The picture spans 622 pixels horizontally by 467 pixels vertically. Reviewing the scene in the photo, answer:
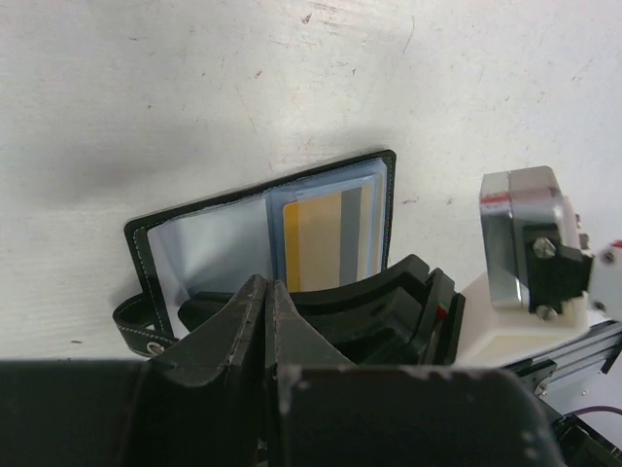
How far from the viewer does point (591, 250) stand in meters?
0.485

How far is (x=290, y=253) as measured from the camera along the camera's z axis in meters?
0.238

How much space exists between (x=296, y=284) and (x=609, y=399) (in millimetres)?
729

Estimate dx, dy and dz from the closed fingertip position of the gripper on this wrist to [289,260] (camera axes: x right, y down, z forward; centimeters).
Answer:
(0.3, -0.4, 9.1)

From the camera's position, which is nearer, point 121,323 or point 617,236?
point 121,323

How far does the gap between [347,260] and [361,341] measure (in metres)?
0.108

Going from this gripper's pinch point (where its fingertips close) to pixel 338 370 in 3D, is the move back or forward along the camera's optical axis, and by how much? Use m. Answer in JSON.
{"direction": "back", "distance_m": 0.115}

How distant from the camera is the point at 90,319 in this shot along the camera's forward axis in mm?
205

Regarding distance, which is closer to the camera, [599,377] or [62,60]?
[62,60]

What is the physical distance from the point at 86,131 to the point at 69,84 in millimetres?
19

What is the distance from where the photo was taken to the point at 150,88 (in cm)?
17.3

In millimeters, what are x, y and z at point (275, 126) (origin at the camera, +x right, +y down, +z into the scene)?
(-18, -54, 212)

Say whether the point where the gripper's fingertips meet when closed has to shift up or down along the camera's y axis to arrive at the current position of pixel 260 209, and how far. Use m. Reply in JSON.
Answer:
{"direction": "up", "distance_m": 0.032}

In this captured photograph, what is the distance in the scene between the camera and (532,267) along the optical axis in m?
0.135

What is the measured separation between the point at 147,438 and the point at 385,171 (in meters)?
0.228

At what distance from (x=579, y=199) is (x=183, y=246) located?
381 mm

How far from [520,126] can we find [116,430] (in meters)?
0.344

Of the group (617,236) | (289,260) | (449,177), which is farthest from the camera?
(617,236)

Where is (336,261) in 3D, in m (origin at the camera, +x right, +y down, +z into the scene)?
(0.015, 0.017, 0.258)

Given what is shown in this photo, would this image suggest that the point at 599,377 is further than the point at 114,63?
Yes

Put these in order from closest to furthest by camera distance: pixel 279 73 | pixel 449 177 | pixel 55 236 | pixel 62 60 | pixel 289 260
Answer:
pixel 62 60 < pixel 55 236 < pixel 279 73 < pixel 289 260 < pixel 449 177

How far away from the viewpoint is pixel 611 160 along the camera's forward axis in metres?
0.413

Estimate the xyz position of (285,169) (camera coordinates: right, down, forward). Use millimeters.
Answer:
(-14, -34, 227)

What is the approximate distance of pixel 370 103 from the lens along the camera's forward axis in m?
0.237

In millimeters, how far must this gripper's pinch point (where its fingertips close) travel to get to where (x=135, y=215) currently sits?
85

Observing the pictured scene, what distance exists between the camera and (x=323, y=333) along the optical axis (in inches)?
6.71

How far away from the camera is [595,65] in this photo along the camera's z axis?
331mm
